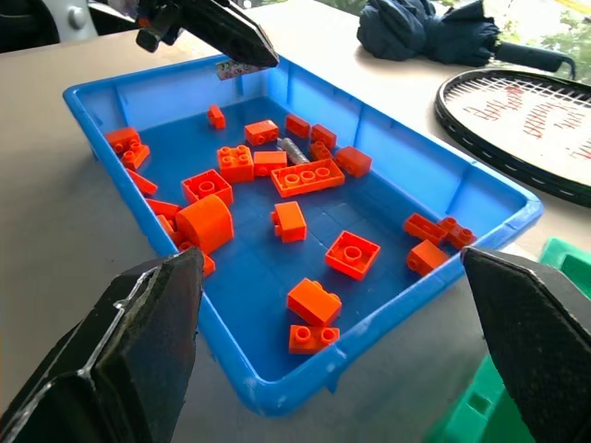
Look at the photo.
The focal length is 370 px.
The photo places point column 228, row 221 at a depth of 0.28m.
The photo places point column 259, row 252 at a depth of 0.28m.
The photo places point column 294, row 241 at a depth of 0.29m.
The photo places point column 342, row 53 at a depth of 0.60m.
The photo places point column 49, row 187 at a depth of 0.33m.
